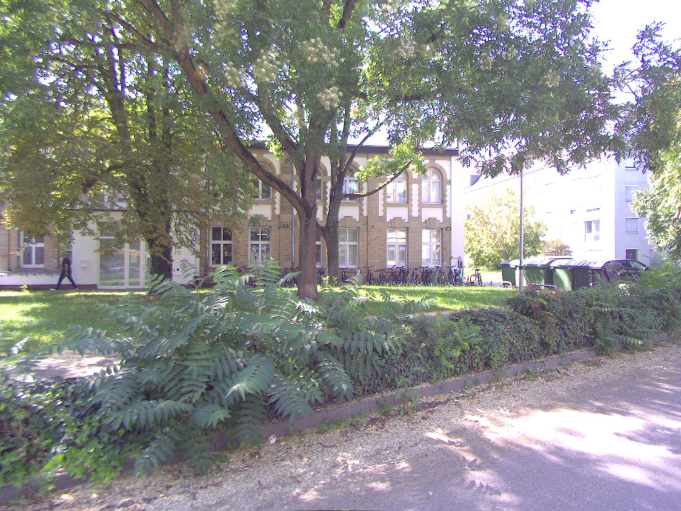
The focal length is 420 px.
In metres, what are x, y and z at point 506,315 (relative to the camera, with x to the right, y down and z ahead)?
(2.18, 0.75, 5.50)

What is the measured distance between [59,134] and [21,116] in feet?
25.9

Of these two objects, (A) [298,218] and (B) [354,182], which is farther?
(B) [354,182]

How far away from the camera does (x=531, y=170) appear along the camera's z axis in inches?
2122

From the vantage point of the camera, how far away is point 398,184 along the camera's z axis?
30316 millimetres

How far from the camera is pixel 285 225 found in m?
23.5

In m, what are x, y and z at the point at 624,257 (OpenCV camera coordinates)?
(29.76, 0.18, 44.05)

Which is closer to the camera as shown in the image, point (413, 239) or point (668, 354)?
point (668, 354)

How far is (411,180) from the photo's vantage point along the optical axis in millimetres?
24615

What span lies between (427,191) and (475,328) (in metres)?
20.6

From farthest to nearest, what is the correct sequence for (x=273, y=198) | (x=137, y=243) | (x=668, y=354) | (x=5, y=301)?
(x=273, y=198) → (x=137, y=243) → (x=5, y=301) → (x=668, y=354)

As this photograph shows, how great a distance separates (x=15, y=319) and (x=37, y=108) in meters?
5.48

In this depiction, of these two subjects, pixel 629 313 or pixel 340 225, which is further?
pixel 340 225

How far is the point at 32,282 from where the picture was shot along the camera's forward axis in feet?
66.1

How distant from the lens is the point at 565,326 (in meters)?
6.20

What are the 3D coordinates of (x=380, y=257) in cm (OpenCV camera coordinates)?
(234, 13, 2431)

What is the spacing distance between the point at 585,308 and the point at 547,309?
3.12 ft

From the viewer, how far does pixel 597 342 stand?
6424 mm

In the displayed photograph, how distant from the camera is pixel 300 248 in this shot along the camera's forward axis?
10881mm

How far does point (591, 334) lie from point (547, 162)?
340cm

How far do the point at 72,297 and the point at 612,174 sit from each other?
156 ft

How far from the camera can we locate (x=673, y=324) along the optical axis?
8.34 meters

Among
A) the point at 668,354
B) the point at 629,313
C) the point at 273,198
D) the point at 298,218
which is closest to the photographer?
the point at 668,354
